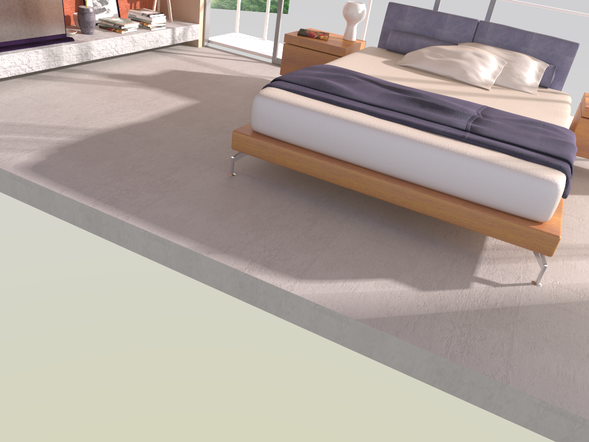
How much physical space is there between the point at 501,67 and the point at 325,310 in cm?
290

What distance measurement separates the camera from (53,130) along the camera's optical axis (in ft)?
11.7

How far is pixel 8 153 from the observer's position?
320 cm

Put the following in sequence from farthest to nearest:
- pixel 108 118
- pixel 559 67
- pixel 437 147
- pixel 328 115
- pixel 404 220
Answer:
pixel 559 67 > pixel 108 118 > pixel 404 220 > pixel 328 115 > pixel 437 147

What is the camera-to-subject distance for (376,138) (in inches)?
112

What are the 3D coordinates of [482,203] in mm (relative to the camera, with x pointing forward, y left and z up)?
(2739, -1008, 94)

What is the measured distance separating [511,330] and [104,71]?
14.0 ft

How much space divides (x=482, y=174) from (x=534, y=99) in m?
1.65

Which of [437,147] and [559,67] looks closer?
[437,147]

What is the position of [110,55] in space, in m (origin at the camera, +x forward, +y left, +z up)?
(5.01, 1.81, 1.62)

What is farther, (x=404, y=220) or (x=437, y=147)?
(x=404, y=220)

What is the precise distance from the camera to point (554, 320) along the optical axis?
97.8 inches

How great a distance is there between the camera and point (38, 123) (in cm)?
365

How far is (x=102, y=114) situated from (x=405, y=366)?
9.81ft

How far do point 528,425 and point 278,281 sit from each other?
1229 millimetres

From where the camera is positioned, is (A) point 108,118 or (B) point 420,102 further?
(A) point 108,118

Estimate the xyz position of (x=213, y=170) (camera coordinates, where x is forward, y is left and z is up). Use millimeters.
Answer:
(3383, 536, 334)

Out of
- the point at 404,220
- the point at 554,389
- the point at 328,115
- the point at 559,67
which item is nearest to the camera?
the point at 554,389

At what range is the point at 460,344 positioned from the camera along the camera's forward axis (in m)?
2.24

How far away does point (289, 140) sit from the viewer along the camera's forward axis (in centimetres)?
312

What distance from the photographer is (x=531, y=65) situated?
4.19 m

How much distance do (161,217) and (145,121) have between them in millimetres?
1439

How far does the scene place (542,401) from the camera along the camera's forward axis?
6.64ft
